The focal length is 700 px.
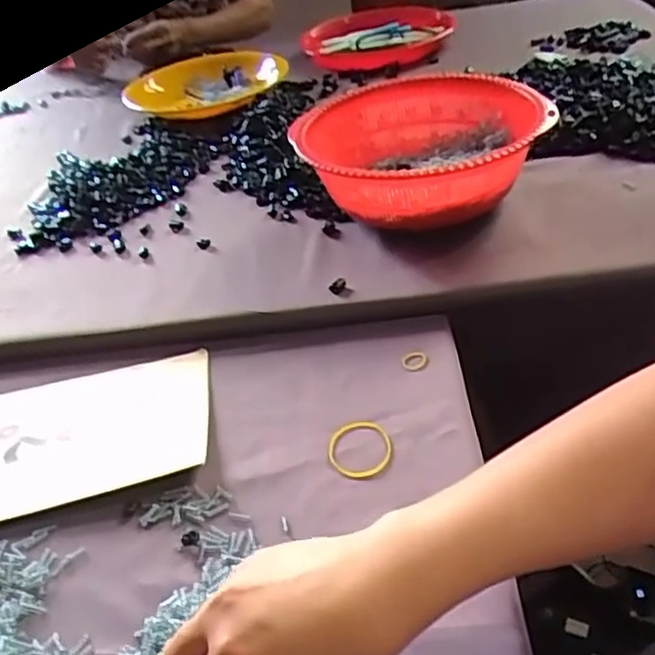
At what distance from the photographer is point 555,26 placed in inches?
42.97

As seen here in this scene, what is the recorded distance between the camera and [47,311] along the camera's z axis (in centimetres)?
65.6

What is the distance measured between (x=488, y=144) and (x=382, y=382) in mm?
315

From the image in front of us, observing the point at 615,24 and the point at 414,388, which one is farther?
the point at 615,24

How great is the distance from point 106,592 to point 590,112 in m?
0.678

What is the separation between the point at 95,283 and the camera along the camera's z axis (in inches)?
26.50

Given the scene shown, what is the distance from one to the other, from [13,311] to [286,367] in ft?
0.927

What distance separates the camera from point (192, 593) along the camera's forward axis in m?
0.404

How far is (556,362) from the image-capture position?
24.03 inches

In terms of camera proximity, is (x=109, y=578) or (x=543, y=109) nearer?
(x=109, y=578)

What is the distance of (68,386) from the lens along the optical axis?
579 mm

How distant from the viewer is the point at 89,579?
1.428ft

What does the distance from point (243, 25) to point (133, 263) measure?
0.639 m

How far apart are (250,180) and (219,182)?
0.039 meters

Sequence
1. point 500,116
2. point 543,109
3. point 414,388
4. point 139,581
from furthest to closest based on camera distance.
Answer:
point 500,116 → point 543,109 → point 414,388 → point 139,581

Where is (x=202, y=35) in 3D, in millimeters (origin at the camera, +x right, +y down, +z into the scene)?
(-206, -479, 1144)

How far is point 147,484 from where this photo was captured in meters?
0.475

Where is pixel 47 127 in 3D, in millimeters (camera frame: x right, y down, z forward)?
(-411, -294, 1024)

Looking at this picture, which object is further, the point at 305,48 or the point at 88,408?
the point at 305,48

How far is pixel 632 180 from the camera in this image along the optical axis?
2.278 feet

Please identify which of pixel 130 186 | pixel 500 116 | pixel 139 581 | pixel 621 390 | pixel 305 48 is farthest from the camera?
pixel 305 48

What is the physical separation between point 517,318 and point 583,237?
11.3 centimetres

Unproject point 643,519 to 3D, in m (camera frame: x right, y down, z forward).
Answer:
(0.157, 0.096, 0.347)
